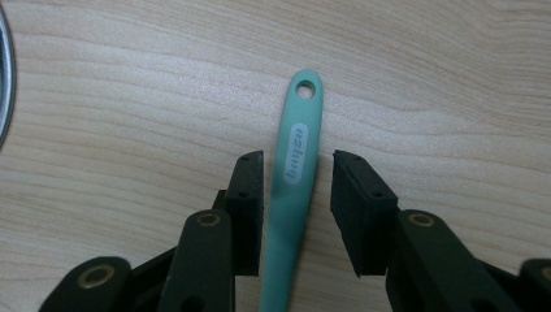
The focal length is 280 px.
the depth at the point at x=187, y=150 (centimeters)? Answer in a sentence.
The depth of the point at x=187, y=150 is 12.3 cm.
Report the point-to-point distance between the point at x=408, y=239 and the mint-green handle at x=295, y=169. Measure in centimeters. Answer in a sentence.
The direct distance between the point at x=408, y=239 and the mint-green handle at x=295, y=169 works out to 5.9 cm.
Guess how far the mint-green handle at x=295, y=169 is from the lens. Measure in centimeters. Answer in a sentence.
The estimated depth of the mint-green handle at x=295, y=169 from the camera is 11.5 cm.
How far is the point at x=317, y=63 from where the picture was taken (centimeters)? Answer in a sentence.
The camera sees the point at x=317, y=63 at a depth of 12.1 cm.
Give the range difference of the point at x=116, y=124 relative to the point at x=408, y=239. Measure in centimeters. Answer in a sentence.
Measured from the camera, the point at x=116, y=124 sits behind the point at x=408, y=239 by 6.1 cm.
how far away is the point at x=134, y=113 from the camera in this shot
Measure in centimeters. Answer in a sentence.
From the lens, the point at x=134, y=113 is about 12.3 cm away.
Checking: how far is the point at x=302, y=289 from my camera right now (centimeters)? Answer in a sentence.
From the viewpoint of this photo, the point at x=302, y=289 is 12.3 cm away.
